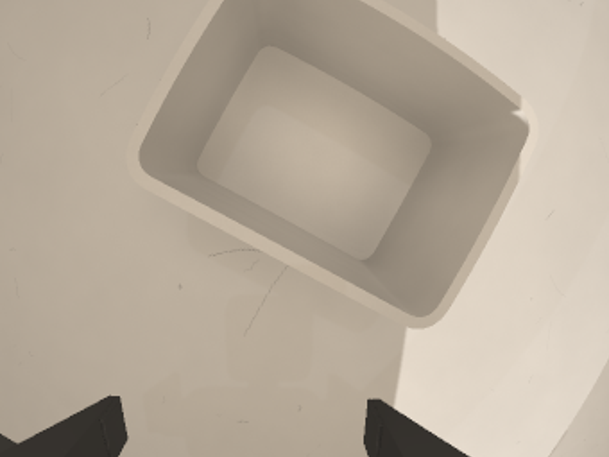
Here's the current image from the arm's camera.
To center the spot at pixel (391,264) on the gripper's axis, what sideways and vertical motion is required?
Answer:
5.7 centimetres to the right and 3.9 centimetres up
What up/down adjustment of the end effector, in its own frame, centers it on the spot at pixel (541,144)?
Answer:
9.8 centimetres up
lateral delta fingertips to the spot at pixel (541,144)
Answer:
15.4 centimetres to the right
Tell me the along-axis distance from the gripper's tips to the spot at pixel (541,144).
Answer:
~8.1 centimetres
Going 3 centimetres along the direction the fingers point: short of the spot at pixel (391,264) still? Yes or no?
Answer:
Yes
